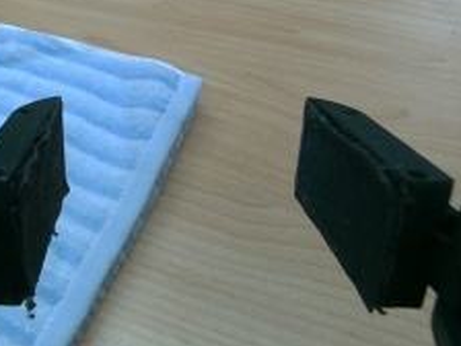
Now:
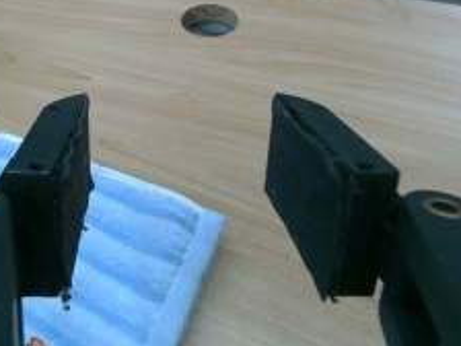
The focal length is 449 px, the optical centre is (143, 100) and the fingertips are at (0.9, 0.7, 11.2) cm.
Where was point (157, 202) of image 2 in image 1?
[143, 68]
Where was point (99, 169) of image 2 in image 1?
[91, 49]
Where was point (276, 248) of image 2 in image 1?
[247, 112]
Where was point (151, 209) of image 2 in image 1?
[137, 73]
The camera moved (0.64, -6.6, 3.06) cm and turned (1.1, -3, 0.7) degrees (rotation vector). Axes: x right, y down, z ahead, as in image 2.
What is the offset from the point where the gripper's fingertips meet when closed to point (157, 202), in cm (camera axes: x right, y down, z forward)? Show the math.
Match in image 1: (143, 68)
Lens distortion: small
Without the rotation = (143, 68) rotated by (-1.1, 3, -0.7) degrees = (166, 76)
Shift in y = 76 − 202 = -126 px
Pixels from centre = 76 − 100 = -24 px
Depth = (focal length × move down − pixels from centre × move ahead) ÷ shift = (449 × (-6.6) − (-24) × 3.06) ÷ (-126) = (-2963.4 − (-73.44)) ÷ (-126) = -2889.96 ÷ (-126) = 22.9 cm
Right of the camera = (x − centre x) × depth ÷ focal length = (157 − 143) × 22.9 ÷ 449 = 0.7 cm
Down from the camera = (y − centre y) × depth ÷ focal length = (202 − 100) × 22.9 ÷ 449 = 5.2 cm
Offset = (right, down, depth) − fingertips = (0.7, 5.2, 22.9) − (0.9, 0.7, 11.2) = (-0.2, 4.5, 11.7) cm
Between the fingers? no
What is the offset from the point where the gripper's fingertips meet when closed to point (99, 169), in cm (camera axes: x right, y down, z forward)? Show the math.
Match in image 1: (91, 49)
Lens distortion: small
Without the rotation = (91, 49) rotated by (-1.1, 3, -0.7) degrees = (114, 58)
Shift in y = 58 − 169 = -111 px
Pixels from centre = 58 − 100 = -42 px
Depth = (focal length × move down − pixels from centre × move ahead) ÷ shift = (449 × (-6.6) − (-42) × 3.06) ÷ (-111) = (-2963.4 − (-128.52)) ÷ (-111) = -2834.88 ÷ (-111) = 25.5 cm
Right of the camera = (x − centre x) × depth ÷ focal length = (99 − 143) × 25.5 ÷ 449 = -2.5 cm
Down from the camera = (y − centre y) × depth ÷ focal length = (169 − 100) × 25.5 ÷ 449 = 3.9 cm
Offset = (right, down, depth) − fingertips = (-2.5, 3.9, 25.5) − (0.9, 0.7, 11.2) = (-3.4, 3.2, 14.3) cm
Between the fingers? no
